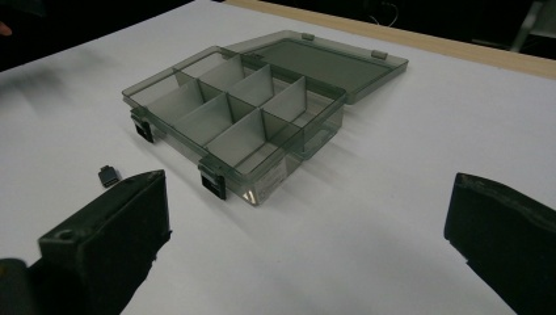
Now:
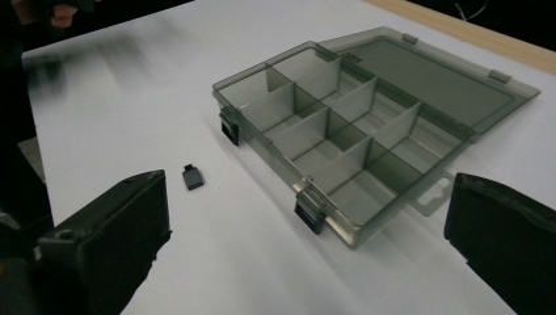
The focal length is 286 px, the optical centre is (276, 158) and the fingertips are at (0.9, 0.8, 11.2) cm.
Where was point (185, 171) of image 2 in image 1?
[101, 172]
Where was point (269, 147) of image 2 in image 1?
[173, 133]
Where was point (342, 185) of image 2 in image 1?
[247, 158]
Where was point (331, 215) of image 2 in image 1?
[226, 175]
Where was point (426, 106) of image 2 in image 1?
[309, 79]
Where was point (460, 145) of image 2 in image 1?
[332, 103]
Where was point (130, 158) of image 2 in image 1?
[46, 171]
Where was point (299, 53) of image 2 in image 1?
[206, 57]
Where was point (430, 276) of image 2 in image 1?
[323, 214]
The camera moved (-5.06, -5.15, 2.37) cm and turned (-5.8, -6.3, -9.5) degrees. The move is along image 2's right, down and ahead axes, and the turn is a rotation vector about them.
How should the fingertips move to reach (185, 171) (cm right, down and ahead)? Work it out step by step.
In image 1: (101, 172)
Lens distortion: small
Corrected for the turn = (101, 172) rotated by (5.8, 6.3, 9.5) degrees = (143, 118)
Shift in y = 118 - 171 = -53 px
Pixels from centre = 118 - 158 = -40 px
Depth = (focal length · move down - pixels from centre · move ahead) / shift = (286 · (-5.15) - (-40) · 2.37) / (-53) = (-1472.9 - (-94.8)) / (-53) = -1378.1 / (-53) = 26.0 cm
Right of the camera = (x - centre x) · depth / focal length = (185 - 276) · 26.0 / 286 = -8.3 cm
Down from the camera = (y - centre y) · depth / focal length = (171 - 158) · 26.0 / 286 = 1.2 cm
Offset = (right, down, depth) - fingertips = (-8.3, 1.2, 26.0) - (0.9, 0.8, 11.2) = (-9.2, 0.4, 14.8) cm
Between the fingers? no
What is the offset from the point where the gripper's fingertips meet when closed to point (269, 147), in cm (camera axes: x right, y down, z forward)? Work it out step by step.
In image 1: (173, 133)
Lens distortion: small
Corrected for the turn = (173, 133) rotated by (5.8, 6.3, 9.5) degrees = (214, 91)
Shift in y = 91 - 147 = -56 px
Pixels from centre = 91 - 158 = -67 px
Depth = (focal length · move down - pixels from centre · move ahead) / shift = (286 · (-5.15) - (-67) · 2.37) / (-56) = (-1472.9 - (-158.79)) / (-56) = -1314.11 / (-56) = 23.5 cm
Right of the camera = (x - centre x) · depth / focal length = (269 - 276) · 23.5 / 286 = -0.6 cm
Down from the camera = (y - centre y) · depth / focal length = (147 - 158) · 23.5 / 286 = -0.9 cm
Offset = (right, down, depth) - fingertips = (-0.6, -0.9, 23.5) - (0.9, 0.8, 11.2) = (-1.5, -1.7, 12.3) cm
Between the fingers? no
